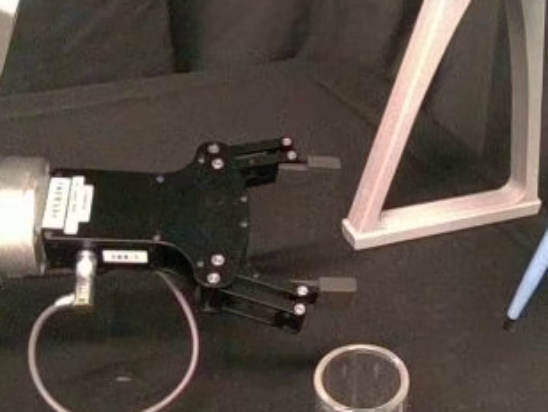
Input: From the camera, how far is the spot at pixel <328, 100>?
Output: ~28.6 inches
Input: I'm trying to figure out if the spot at pixel <305, 233> or the spot at pixel <55, 224> is closer to the camera. Which?
Output: The spot at pixel <55, 224>
Input: Depth ordering question: the spot at pixel <128, 208> in front of the spot at pixel <362, 32> relative to the camera?
Output: Yes
Input: Where along the depth axis is the spot at pixel <132, 285>, counting from the camera?
Output: ~18.5 inches
